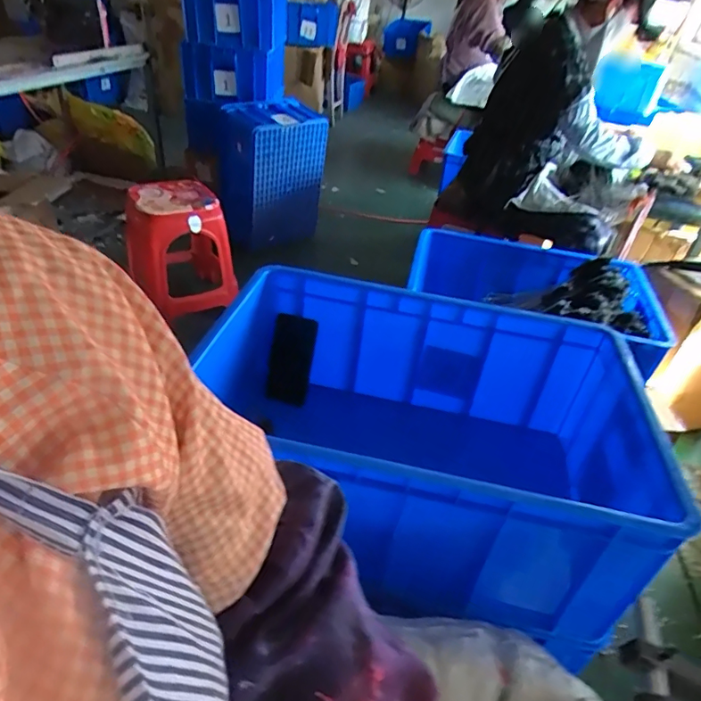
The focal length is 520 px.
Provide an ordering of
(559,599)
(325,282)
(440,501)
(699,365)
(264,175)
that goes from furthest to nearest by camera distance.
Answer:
1. (264,175)
2. (699,365)
3. (325,282)
4. (559,599)
5. (440,501)

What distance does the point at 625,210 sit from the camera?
1586 millimetres

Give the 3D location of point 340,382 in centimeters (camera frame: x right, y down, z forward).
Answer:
(-2.0, 6.3, 102.7)

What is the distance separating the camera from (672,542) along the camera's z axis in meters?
0.522

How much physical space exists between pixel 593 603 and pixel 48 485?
0.653 metres

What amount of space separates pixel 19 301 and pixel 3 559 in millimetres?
85

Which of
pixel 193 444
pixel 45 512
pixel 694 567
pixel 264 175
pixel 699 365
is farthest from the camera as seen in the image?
pixel 264 175

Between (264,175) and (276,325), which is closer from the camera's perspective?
(276,325)

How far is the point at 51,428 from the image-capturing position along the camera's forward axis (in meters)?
0.183

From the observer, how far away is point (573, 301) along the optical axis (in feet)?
4.008

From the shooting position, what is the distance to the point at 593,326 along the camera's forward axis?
852 millimetres

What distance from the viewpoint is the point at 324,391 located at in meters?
1.049

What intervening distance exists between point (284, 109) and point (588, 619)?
98.58 inches

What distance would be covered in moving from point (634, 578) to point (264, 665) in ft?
1.637

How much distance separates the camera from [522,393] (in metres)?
0.957

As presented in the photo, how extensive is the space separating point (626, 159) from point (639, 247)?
0.494m

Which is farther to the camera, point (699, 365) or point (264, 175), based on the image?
point (264, 175)

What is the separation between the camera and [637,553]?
0.559 m

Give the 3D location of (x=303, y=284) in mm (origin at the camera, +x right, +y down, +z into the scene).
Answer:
(-85, -121, 941)

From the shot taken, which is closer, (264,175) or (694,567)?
(694,567)

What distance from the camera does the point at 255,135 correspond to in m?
2.368

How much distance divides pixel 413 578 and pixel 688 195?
1538 millimetres

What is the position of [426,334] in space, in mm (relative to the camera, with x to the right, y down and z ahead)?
(137, -30, 928)
